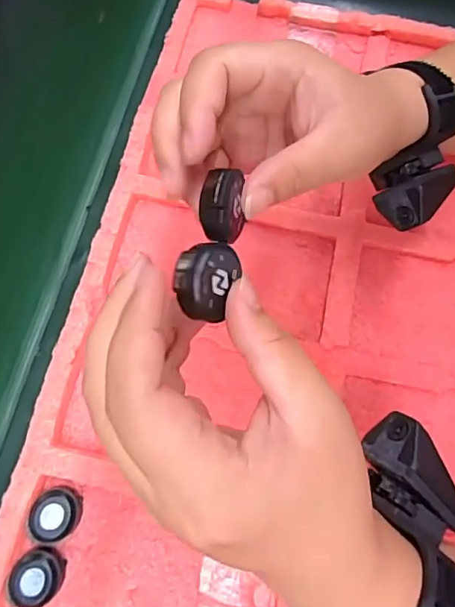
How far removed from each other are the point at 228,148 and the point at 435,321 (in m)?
0.227

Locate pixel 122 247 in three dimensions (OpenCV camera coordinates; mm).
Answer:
(-78, -46, 382)

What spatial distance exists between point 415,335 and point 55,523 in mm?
264

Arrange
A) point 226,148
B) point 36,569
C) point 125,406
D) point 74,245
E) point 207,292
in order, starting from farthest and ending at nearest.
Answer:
point 74,245 → point 36,569 → point 226,148 → point 207,292 → point 125,406

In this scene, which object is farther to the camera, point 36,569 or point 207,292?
point 36,569

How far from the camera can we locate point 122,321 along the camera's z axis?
163 millimetres

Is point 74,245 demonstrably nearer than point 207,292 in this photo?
No

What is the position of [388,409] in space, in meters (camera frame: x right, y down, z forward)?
(0.114, 0.070, 0.357)

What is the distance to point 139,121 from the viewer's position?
0.386m

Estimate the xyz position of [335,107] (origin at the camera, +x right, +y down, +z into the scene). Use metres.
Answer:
(0.047, -0.086, 0.198)

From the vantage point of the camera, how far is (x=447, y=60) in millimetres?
303

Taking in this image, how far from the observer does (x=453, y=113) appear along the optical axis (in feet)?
0.843

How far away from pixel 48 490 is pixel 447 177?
32.4cm

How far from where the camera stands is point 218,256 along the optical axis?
187 mm

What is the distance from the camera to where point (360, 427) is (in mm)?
357

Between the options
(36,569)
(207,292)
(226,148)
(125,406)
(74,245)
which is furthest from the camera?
(74,245)

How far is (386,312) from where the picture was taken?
36.9 centimetres

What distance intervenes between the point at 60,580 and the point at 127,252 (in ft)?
0.675

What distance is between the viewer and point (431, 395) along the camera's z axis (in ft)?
1.166

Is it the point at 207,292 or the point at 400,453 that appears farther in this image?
the point at 400,453

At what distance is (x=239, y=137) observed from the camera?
22.1cm

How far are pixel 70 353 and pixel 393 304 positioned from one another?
23.2 centimetres

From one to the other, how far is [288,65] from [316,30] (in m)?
0.268
